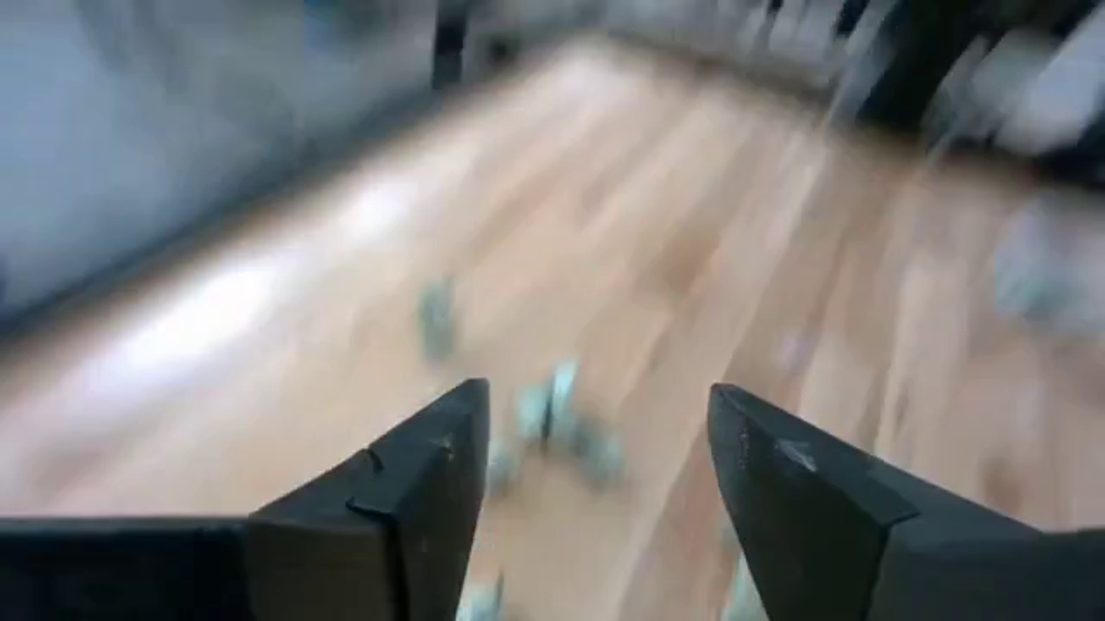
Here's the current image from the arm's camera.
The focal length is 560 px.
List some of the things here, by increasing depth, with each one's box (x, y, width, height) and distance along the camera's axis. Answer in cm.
- small pale green object: [570, 419, 55, 67], 28.2 cm
- small pale green object: [516, 385, 33, 57], 28.5 cm
- small pale green object: [551, 359, 29, 62], 29.9 cm
- small pale green object: [420, 278, 34, 83], 34.0 cm

